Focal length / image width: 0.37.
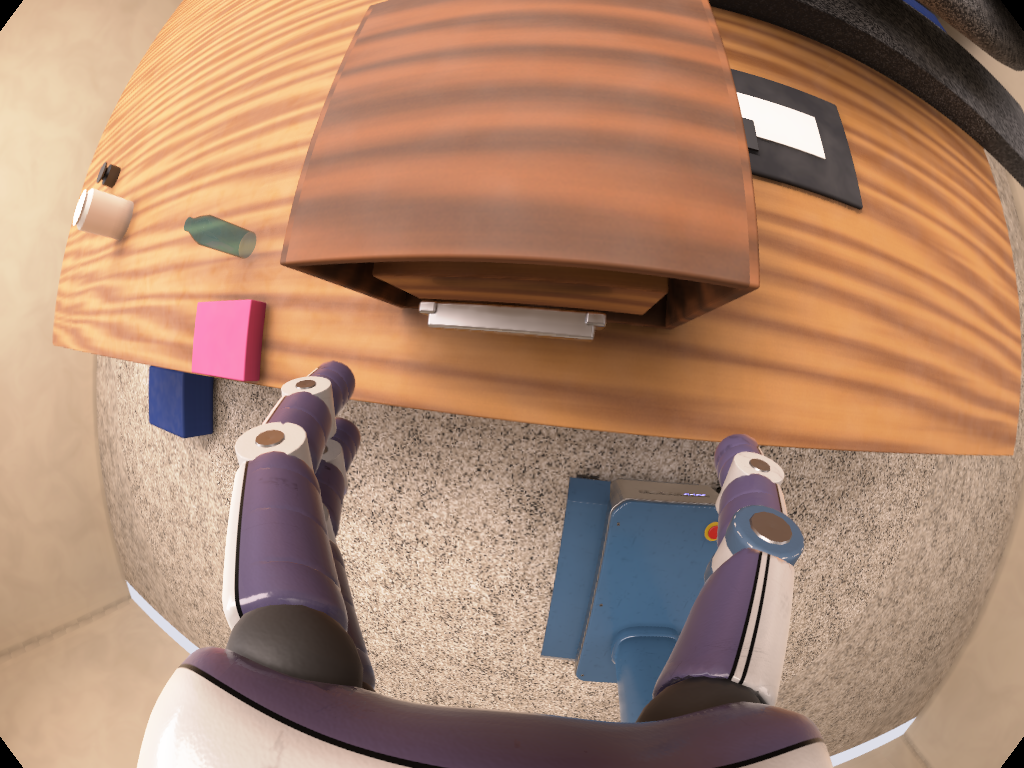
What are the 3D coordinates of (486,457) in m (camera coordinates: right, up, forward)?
(-0.075, -0.215, 1.082)

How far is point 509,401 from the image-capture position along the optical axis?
314 mm

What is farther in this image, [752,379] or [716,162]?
[752,379]

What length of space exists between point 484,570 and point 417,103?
1.198 meters

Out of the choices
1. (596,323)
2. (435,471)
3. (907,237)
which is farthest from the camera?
(435,471)

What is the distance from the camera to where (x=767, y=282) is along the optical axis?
273 mm

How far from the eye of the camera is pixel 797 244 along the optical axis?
10.45 inches

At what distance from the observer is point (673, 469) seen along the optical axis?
993mm

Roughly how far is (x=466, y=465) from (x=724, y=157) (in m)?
1.048

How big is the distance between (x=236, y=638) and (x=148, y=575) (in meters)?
3.314

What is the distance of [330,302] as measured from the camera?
0.342 m

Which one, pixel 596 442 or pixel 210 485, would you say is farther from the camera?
pixel 210 485

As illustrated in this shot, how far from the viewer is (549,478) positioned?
1053mm

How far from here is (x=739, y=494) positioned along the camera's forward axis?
0.287 feet

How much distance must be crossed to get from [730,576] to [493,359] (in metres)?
0.270

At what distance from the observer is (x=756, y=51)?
0.834ft

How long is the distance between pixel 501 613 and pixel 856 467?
4.342 feet

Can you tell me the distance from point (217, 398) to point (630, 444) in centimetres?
163.9

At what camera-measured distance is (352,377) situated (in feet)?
0.408

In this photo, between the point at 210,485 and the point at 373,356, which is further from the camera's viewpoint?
the point at 210,485

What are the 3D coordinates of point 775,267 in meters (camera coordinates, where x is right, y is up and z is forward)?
(0.240, 0.106, 0.271)

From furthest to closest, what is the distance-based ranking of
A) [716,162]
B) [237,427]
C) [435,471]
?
[237,427]
[435,471]
[716,162]

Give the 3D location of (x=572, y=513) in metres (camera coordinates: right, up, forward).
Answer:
(0.144, -0.308, 0.847)
